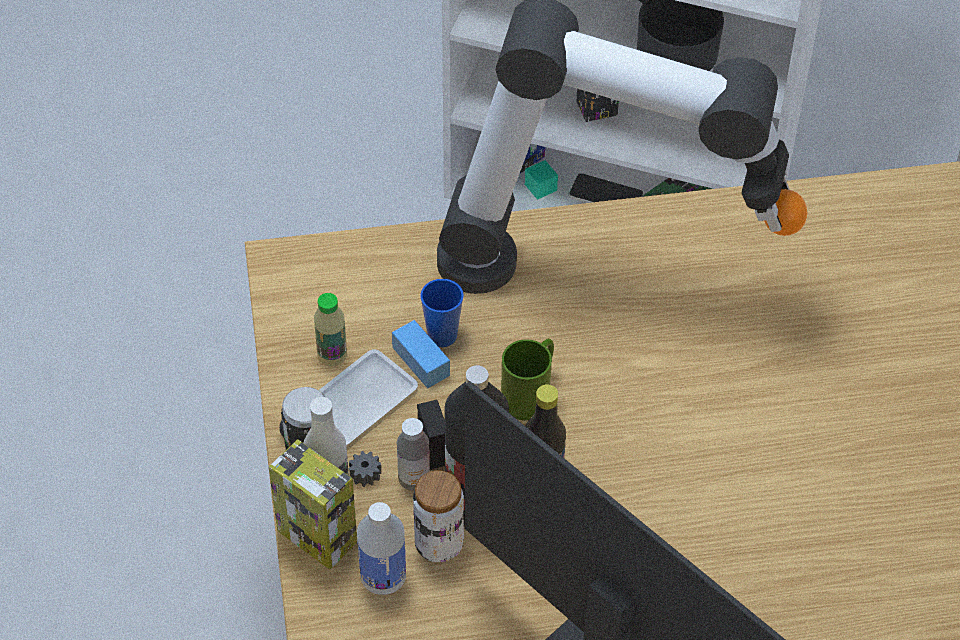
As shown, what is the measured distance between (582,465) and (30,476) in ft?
4.889

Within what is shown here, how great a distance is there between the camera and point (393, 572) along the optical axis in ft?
8.908

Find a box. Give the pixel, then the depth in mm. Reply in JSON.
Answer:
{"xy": [433, 431], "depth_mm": 2825}

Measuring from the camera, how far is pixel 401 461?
110.76 inches

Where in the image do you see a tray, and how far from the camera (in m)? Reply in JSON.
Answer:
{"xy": [367, 394], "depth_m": 2.964}

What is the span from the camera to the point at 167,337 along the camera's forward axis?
4.157 metres

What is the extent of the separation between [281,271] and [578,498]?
2.942ft

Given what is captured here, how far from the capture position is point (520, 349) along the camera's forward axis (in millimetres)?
2916

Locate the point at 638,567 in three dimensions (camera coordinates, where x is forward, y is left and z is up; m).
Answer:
(2.376, -0.192, -0.300)

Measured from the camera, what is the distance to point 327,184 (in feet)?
14.529

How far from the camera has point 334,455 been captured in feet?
8.940

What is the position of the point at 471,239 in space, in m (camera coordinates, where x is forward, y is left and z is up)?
(2.998, 0.013, 0.123)

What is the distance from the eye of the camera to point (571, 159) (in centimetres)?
445.9

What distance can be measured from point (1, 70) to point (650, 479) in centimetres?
239.2

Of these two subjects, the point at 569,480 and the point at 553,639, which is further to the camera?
the point at 553,639

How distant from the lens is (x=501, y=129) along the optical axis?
2.819m

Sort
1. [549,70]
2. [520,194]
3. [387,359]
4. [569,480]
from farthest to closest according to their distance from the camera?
[520,194] > [387,359] > [549,70] > [569,480]

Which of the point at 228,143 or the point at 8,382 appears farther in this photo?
the point at 228,143

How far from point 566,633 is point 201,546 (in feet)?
4.312
